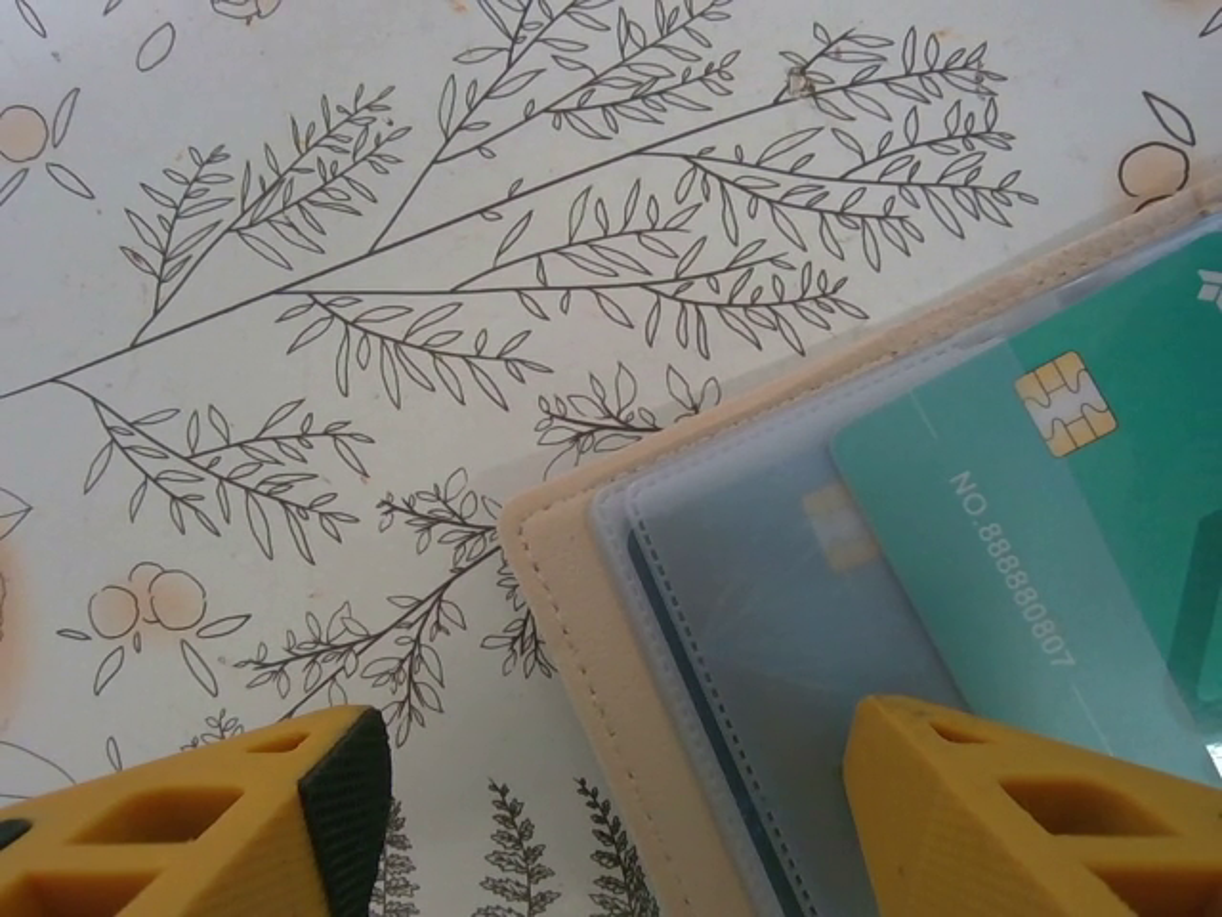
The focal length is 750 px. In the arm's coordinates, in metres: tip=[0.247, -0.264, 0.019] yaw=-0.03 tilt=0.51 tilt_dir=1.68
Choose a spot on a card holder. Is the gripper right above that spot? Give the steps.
Card holder: pixel (573, 593)
Going straight down, the gripper lands at: (625, 710)
Gap right in the picture ≈ -0.006 m
Gap up in the picture ≈ 0.016 m
Picture right, in the arm's axes = (cos(yaw), sin(yaw)) = (cos(-0.03), sin(-0.03)) = (1.000, -0.030)
Picture up, in the arm's axes = (-sin(yaw), cos(yaw)) = (0.030, 1.000)
Move = gap right × picture right + gap up × picture up = -0.006 × (1.000, -0.030) + 0.016 × (0.030, 1.000) = (-0.006, 0.016) m
Goal = tip + move = (0.247, -0.264) + (-0.006, 0.016) = (0.241, -0.248) m
Distance to move = √((-0.006)² + 0.016²) = 0.017 m
Lined up (within 0.02 m)? 0.017 < 0.02, so yes
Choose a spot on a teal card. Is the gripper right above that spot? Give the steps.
Teal card: pixel (1070, 516)
Going straight down, the gripper lands at: (625, 710)
Gap right in the picture ≈ 0.057 m
Gap up in the picture ≈ 0.027 m
Picture right, in the arm's axes = (cos(yaw), sin(yaw)) = (cos(-0.03), sin(-0.03)) = (1.000, -0.030)
Picture up, in the arm's axes = (-sin(yaw), cos(yaw)) = (0.030, 1.000)
Move = gap right × picture right + gap up × picture up = 0.057 × (1.000, -0.030) + 0.027 × (0.030, 1.000) = (0.058, 0.025) m
Goal = tip + move = (0.247, -0.264) + (0.058, 0.025) = (0.305, -0.239) m
Distance to move = √(0.058² + 0.025²) = 0.063 m
Lined up (within 0.02 m)? 0.063 ≥ 0.02, so no
